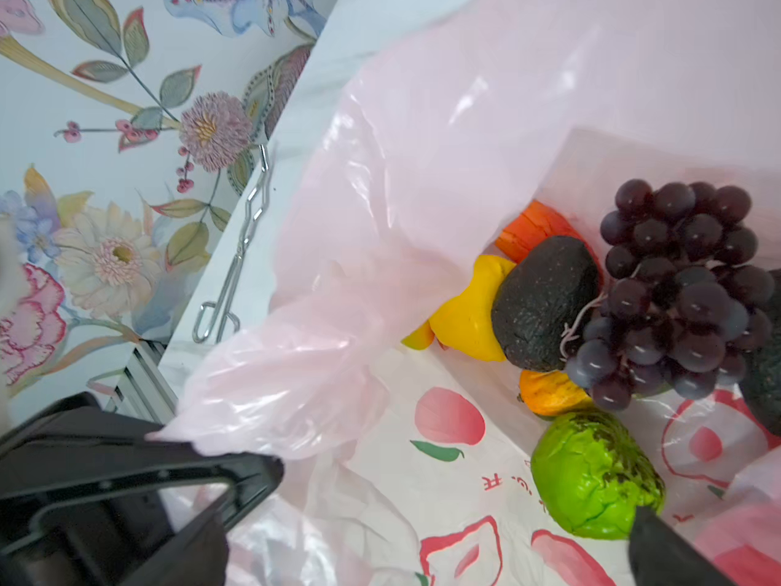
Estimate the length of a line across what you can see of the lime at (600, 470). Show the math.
Physical size ~ 6.5 cm
Opposite edges: (547, 509), (637, 444)
Size in pixels = sqrt((637 - 547)**2 + (509 - 444)**2) = 111 px
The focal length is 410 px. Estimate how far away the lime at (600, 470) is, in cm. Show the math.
Distance from the camera = focal length * physical size / size in pixels = 410 * 6.5 / 111 = 24.0 cm
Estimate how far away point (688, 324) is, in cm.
18.2
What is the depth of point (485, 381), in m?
0.335
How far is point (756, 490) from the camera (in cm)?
20.7
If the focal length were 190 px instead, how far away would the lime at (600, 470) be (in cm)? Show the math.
Distance from the camera = focal length * physical size / size in pixels = 190 * 6.5 / 111 = 11.1 cm
